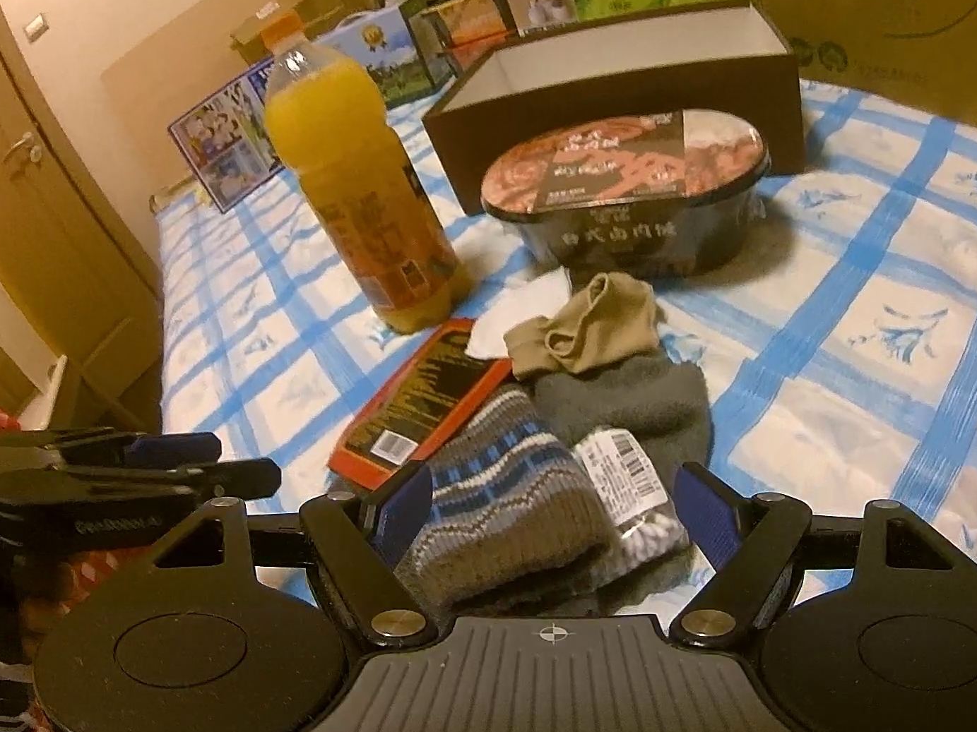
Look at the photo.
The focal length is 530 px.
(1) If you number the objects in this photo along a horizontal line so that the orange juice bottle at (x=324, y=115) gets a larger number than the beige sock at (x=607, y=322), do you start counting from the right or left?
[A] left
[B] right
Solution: [B]
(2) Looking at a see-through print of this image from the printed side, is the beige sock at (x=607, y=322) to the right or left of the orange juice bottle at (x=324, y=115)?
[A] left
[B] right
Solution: [B]
